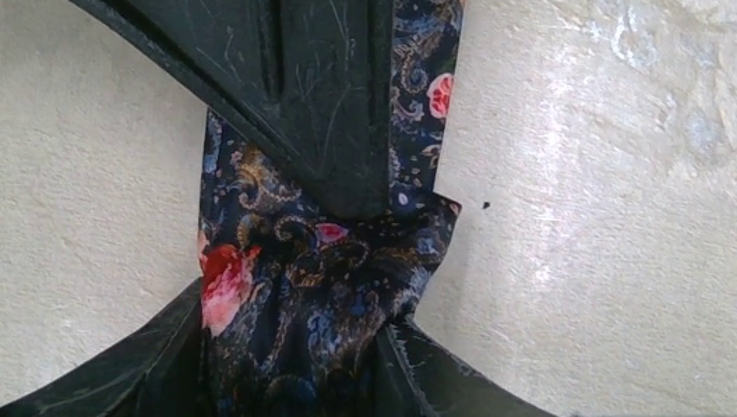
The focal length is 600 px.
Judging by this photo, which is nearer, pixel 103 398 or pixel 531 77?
pixel 103 398

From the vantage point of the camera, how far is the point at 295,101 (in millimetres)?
112

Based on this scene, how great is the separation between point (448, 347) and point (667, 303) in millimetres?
60

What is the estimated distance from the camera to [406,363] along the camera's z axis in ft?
0.31

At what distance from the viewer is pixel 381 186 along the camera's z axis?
0.400 ft

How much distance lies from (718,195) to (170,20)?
147 millimetres

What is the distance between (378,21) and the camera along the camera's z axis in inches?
3.98

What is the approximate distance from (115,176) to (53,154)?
0.02m

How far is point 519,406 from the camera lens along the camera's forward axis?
7.8cm

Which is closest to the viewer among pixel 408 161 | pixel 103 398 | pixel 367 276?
pixel 103 398

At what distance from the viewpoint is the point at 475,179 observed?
0.540ft

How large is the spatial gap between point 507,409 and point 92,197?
12.5 centimetres

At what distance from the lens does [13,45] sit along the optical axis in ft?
0.51

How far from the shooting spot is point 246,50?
0.362 feet

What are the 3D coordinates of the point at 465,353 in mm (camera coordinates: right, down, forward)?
(25, 38, 163)

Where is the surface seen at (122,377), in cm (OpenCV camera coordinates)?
(-3.5, 2.4, 8.4)

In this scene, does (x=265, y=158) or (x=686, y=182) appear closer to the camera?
(x=265, y=158)

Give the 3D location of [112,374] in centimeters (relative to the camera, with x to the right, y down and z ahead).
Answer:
(-3.7, 2.4, 8.5)

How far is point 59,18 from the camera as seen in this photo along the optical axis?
0.16 m

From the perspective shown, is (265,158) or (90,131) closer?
(265,158)

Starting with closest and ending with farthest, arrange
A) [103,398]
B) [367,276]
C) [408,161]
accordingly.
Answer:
[103,398] < [367,276] < [408,161]

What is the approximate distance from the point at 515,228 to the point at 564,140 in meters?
0.03

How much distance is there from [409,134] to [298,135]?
0.04 m
